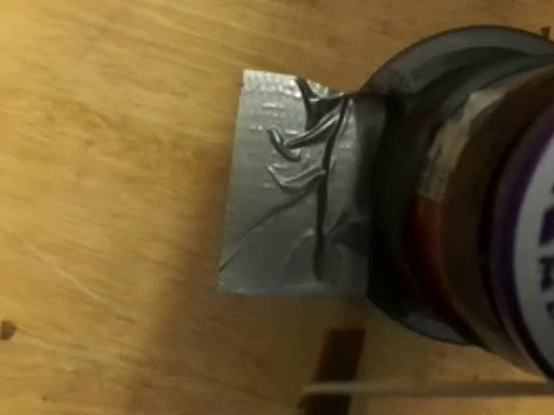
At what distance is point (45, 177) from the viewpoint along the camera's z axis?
0.261 meters

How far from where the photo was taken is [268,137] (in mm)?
261

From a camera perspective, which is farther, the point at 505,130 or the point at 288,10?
the point at 288,10

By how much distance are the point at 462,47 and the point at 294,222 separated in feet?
0.252

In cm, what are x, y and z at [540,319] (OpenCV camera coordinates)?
(4.3, 1.9, 13.1)

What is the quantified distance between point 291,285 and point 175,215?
42mm

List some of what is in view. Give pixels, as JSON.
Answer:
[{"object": "thin pale elastic", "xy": [450, 388]}]

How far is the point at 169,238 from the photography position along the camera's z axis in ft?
0.863

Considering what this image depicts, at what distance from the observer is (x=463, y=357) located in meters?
0.271

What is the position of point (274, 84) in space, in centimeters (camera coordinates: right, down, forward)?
(0.0, -3.8, 25.9)

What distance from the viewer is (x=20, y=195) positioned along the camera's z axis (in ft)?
0.857

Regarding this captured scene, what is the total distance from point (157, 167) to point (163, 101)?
0.066 feet

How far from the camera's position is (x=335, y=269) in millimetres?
263

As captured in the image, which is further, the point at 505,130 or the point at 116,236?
the point at 116,236

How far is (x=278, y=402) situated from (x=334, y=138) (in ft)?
0.286

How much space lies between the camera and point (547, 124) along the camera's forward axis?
5.19 inches

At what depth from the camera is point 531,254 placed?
13.0 centimetres
